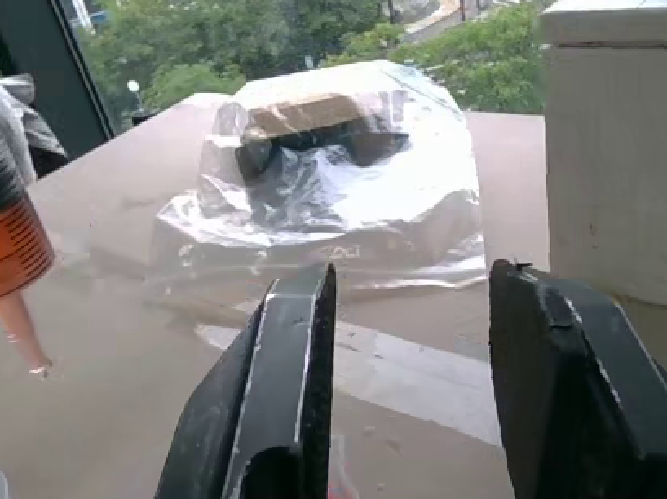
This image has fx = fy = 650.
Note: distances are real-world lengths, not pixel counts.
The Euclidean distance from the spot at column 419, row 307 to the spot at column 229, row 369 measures 361 millimeters.
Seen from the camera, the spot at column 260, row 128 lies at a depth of 578 millimeters.
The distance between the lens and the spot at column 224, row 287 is 505 millimeters.
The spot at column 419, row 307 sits 427 millimeters from the camera.
